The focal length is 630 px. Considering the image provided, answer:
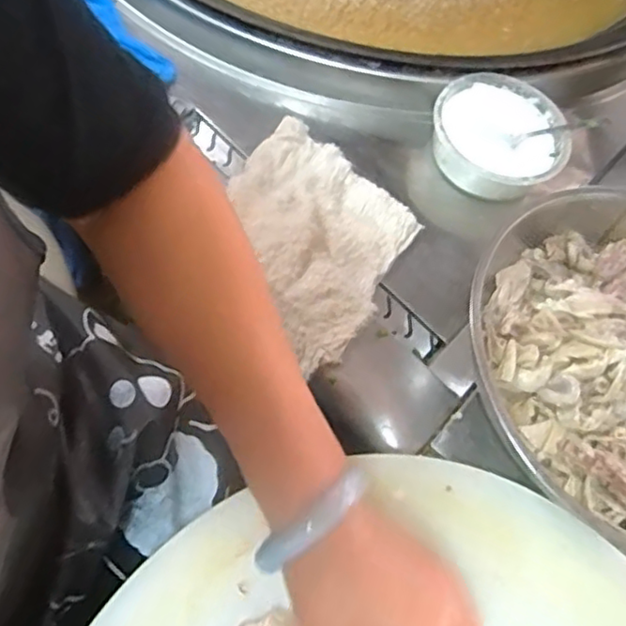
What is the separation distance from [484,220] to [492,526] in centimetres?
30.0

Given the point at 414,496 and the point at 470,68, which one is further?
the point at 470,68

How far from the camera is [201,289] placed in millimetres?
326

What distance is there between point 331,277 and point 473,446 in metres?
0.175

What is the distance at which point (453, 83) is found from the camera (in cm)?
61.8

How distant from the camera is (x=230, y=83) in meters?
0.694

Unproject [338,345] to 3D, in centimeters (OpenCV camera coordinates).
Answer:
(2.0, 2.2, 52.1)

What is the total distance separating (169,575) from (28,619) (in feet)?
0.285

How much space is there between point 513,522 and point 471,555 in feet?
0.121

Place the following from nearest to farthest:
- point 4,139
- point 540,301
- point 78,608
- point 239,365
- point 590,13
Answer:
point 4,139, point 239,365, point 78,608, point 540,301, point 590,13

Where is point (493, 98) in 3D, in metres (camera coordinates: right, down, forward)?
(0.186, -0.222, 0.617)

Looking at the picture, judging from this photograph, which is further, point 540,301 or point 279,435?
point 540,301

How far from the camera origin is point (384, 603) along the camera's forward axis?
332 millimetres

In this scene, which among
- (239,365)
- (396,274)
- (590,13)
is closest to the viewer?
(239,365)

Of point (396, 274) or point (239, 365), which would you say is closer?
point (239, 365)

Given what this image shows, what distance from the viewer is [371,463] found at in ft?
1.500

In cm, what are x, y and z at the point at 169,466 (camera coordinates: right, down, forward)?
(-10.5, 10.7, 48.5)

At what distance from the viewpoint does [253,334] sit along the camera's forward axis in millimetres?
331

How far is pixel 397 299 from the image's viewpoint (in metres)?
0.596

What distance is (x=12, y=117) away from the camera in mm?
205

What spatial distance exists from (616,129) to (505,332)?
1.115 ft

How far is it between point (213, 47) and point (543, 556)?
1.862ft

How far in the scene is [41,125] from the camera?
0.731ft
